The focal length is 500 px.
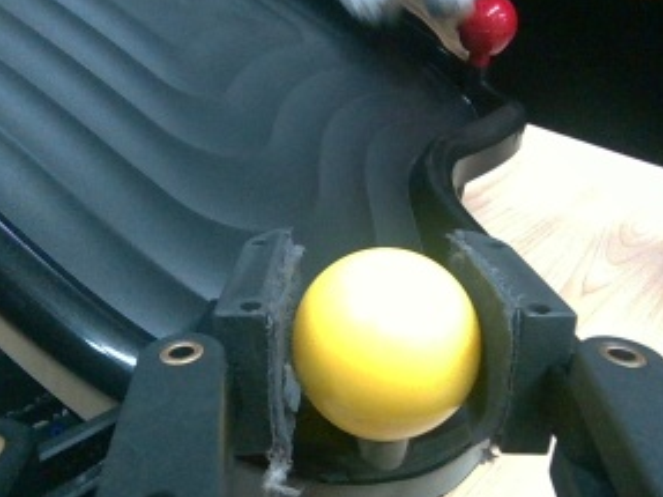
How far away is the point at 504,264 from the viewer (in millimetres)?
91

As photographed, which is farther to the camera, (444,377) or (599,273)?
(599,273)

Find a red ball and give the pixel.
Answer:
(490, 21)

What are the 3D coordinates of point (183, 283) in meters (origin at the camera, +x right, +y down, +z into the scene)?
(-0.037, 0.009, 0.124)

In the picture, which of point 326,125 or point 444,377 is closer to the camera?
point 444,377

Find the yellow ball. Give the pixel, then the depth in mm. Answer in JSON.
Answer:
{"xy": [386, 340], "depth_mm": 80}

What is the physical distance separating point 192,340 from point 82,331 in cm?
2.9

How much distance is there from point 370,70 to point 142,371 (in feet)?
0.74

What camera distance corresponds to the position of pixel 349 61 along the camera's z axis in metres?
0.26

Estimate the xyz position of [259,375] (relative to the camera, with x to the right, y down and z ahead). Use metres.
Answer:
(-0.011, 0.019, 0.076)

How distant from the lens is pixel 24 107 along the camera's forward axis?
169 mm

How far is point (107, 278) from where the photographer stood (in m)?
0.13

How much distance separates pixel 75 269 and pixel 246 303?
0.07 metres

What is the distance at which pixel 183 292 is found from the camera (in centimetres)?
12.0

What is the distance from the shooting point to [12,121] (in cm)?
16.4

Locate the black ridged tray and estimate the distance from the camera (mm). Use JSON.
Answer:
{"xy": [123, 153], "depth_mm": 157}

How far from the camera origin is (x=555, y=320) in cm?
7.4

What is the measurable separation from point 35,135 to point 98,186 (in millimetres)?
34

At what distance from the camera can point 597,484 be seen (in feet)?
0.21

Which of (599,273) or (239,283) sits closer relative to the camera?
(239,283)
